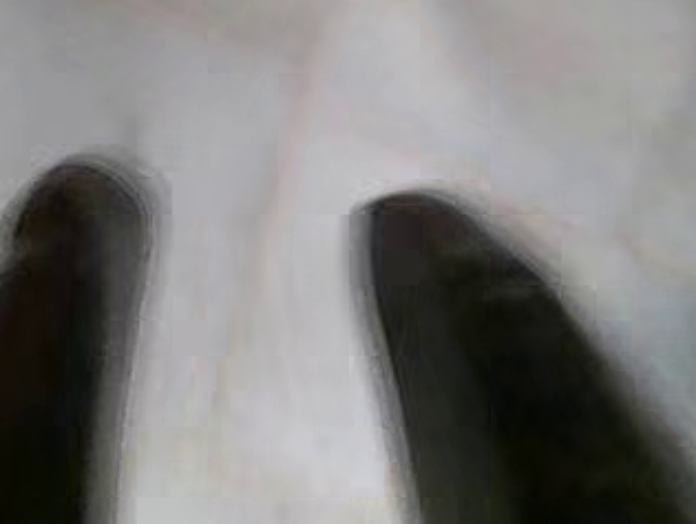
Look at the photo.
Out of point [71, 129] and point [681, 270], the one further from the camera is point [681, 270].
Point [51, 109] sits 0.58m from the camera.
From the viewpoint of this photo, point [365, 102] is 0.63m away.
The distance between the lens and point [281, 304] is 0.64m.
The estimated depth of point [169, 443] from the camera is 0.65m.
Seen from the camera, point [297, 219] lies at a depth of 0.63m.
The 3D distance between point [365, 102] and point [681, 270] comes to 0.28m.
